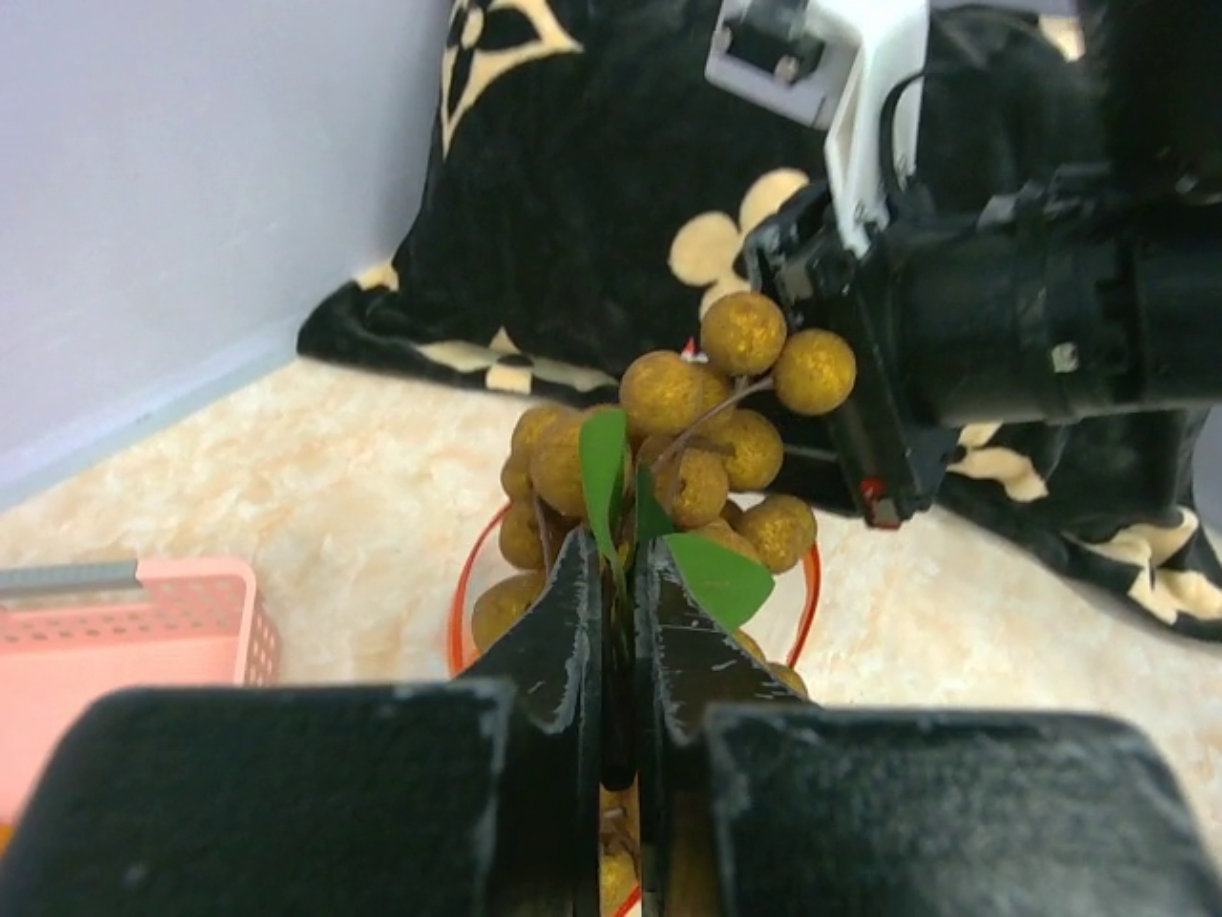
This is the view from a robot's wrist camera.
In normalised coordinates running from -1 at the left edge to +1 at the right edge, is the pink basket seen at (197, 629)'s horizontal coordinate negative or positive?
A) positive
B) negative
B
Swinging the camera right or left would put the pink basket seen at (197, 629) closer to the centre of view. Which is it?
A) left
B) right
A
